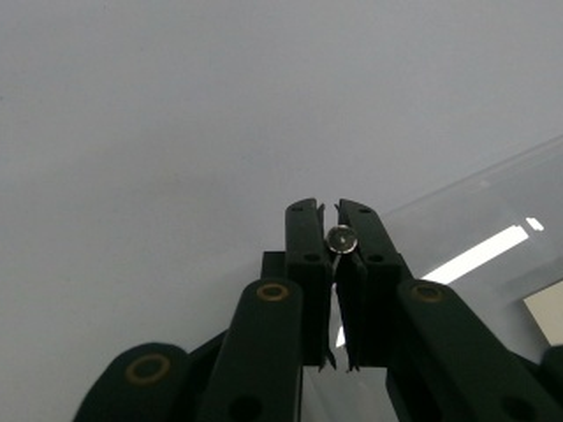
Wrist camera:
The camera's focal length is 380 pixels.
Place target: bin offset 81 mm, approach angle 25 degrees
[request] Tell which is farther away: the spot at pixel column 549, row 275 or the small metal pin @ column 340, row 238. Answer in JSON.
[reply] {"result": "spot at pixel column 549, row 275"}
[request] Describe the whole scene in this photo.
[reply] A dark gripper reaches in from the bottom of the view, with a small shiny round-headed metal item between its fingertips. Behind it is a plain pale grey surface, with a clear, glossy sheet or panel on the right. Part of a cream-coloured object shows at the right edge.
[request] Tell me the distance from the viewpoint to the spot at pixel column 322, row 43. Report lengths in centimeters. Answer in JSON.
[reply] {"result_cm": 16.3}
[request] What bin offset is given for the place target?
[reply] 81 mm
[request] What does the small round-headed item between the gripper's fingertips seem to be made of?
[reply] Shiny metal
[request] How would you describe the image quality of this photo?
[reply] Slightly soft and grainy
